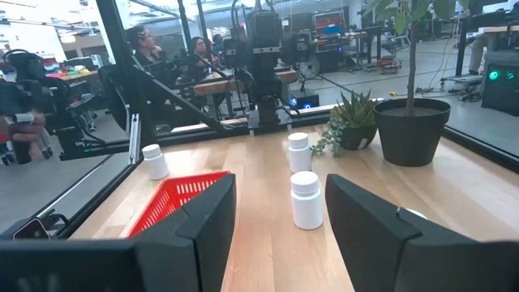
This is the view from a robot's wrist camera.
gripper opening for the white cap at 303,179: 0.033 m
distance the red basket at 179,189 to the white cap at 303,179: 0.211 m
